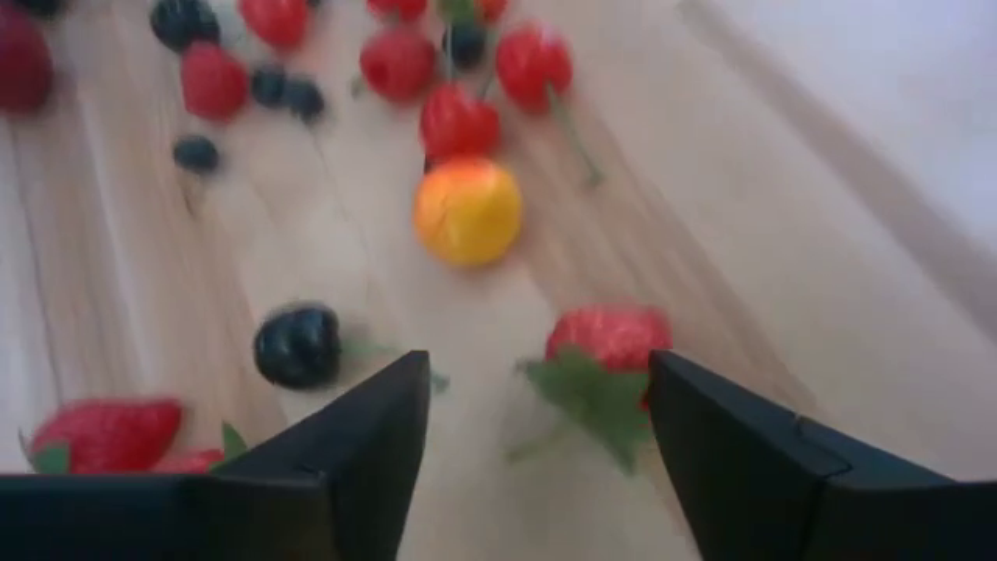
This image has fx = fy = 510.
From the viewpoint of someone facing the lens, which side is the red strawberry at (116, 433) on when compared to the dark berry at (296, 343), right or left? right
Is this statement true or false: the red strawberry at (116, 433) is not to the left of the dark berry? false
